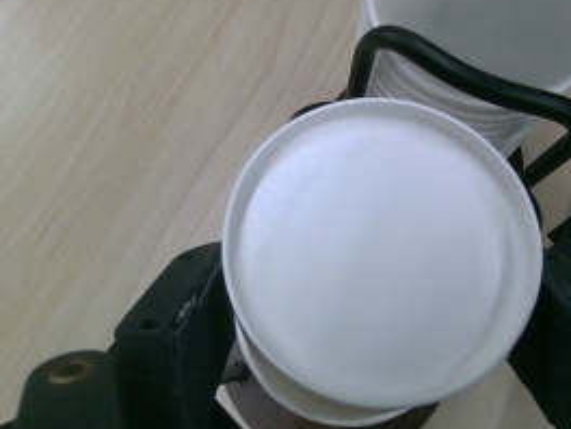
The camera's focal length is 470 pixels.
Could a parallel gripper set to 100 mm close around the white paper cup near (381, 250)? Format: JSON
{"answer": true}
